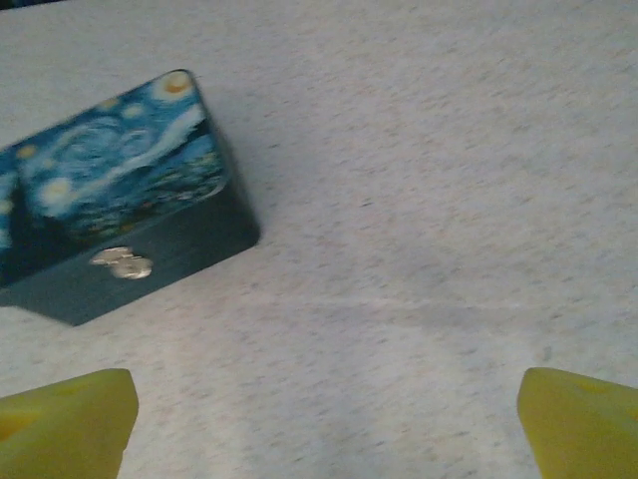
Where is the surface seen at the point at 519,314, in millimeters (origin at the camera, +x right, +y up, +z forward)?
(123, -44, 239)

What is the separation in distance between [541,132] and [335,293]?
200mm

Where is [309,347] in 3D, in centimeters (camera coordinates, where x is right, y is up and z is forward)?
(-0.7, -6.8, 25.5)

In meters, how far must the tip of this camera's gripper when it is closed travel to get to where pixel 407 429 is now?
0.156

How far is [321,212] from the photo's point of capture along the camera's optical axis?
11.84 inches

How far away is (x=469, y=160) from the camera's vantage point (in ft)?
0.971

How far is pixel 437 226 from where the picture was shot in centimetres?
27.7

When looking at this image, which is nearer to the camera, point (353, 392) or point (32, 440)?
point (32, 440)

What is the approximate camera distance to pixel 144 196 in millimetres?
242

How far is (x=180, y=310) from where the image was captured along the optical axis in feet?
0.937

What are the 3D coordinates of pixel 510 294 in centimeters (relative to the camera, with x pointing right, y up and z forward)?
(12.0, -3.2, 24.5)

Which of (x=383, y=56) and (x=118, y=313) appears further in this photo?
(x=383, y=56)

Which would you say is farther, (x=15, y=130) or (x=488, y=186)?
(x=15, y=130)

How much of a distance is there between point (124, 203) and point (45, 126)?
26.9cm

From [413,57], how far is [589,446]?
35.5 cm

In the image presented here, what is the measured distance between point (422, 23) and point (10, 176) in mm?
373

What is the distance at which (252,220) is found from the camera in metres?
0.283

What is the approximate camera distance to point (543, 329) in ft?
0.763

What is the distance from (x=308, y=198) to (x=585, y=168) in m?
0.201

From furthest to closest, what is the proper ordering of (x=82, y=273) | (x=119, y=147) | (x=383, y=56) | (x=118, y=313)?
1. (x=383, y=56)
2. (x=118, y=313)
3. (x=119, y=147)
4. (x=82, y=273)

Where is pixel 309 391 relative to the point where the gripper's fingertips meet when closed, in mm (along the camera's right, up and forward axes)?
(-8, -58, 150)

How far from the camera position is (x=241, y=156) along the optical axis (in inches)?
13.48

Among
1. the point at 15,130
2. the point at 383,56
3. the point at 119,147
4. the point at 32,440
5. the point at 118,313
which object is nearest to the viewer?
the point at 32,440

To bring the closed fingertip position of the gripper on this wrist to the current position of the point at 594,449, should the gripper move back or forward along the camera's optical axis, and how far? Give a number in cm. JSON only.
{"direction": "back", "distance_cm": 2.3}

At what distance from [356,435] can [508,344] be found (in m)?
0.106

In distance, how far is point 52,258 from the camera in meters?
0.234

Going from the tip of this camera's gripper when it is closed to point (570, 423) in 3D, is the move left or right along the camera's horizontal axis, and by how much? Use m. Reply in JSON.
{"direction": "right", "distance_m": 0.048}
